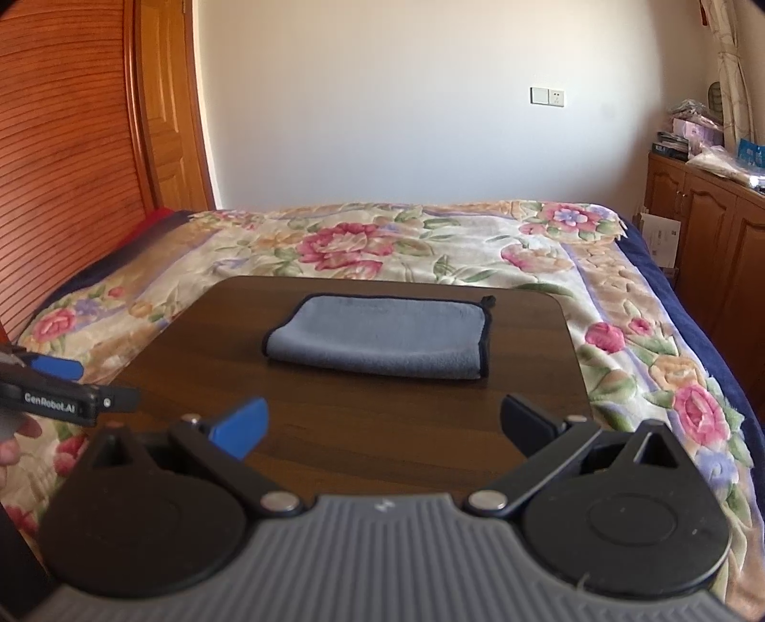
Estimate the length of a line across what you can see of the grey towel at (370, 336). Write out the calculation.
True span ~ 29.2 cm
Edge pixels: (266, 335), (488, 338)
Span in the image = sqrt((488 - 266)**2 + (338 - 335)**2) = 222 px
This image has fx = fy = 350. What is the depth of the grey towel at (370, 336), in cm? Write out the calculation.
Depth = focal length * true span / span in the image = 350 * 29.2 / 222 = 46.0 cm
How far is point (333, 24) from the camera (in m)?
1.317
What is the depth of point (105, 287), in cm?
65.3
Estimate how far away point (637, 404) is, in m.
0.343
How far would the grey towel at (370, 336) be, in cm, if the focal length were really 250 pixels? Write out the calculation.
Depth = focal length * true span / span in the image = 250 * 29.2 / 222 = 32.9 cm
